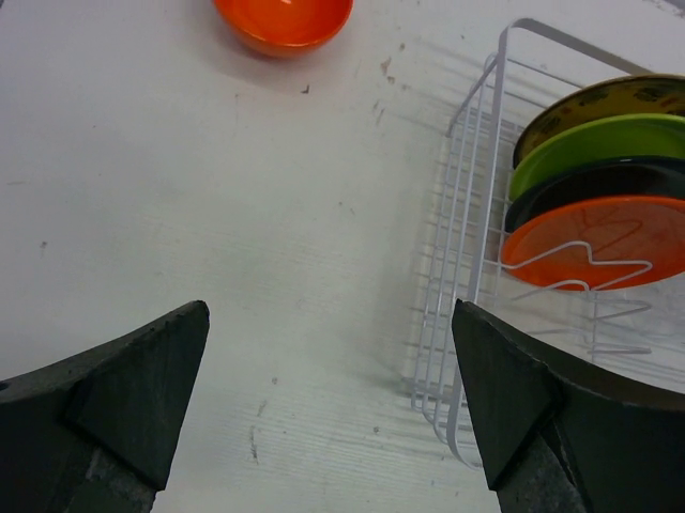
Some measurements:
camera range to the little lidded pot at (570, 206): little lidded pot not visible
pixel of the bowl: (284, 18)
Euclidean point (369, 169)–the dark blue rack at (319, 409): dark blue rack not visible
